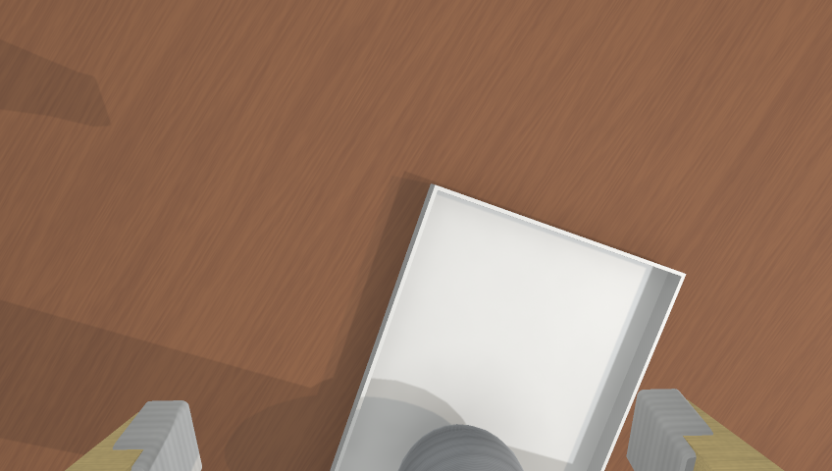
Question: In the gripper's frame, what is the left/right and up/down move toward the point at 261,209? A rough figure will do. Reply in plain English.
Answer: 74 mm to the left and 3 mm up to line up with the point at 261,209.

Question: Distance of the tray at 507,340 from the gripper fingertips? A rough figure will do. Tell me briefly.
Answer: About 170 mm from the tray at 507,340.

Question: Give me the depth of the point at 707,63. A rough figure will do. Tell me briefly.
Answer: 250 mm or so.

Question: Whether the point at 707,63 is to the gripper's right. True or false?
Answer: True

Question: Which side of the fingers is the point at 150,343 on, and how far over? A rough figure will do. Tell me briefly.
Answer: 131 mm to the left.

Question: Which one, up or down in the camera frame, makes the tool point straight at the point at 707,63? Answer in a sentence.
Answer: Go up.

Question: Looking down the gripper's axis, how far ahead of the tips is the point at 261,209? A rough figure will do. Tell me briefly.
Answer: 148 mm along the approach axis.

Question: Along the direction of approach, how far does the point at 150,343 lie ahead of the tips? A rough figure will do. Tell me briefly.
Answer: Approx. 129 mm.

